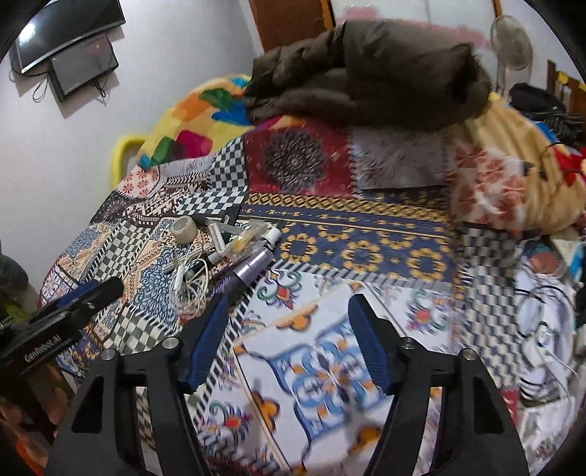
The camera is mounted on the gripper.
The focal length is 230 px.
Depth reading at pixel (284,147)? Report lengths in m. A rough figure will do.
0.38 meters
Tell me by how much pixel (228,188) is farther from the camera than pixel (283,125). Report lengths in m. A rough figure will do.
0.09 meters
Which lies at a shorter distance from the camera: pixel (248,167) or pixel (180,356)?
Pixel (180,356)
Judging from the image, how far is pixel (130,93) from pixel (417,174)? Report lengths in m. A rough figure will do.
1.54 meters
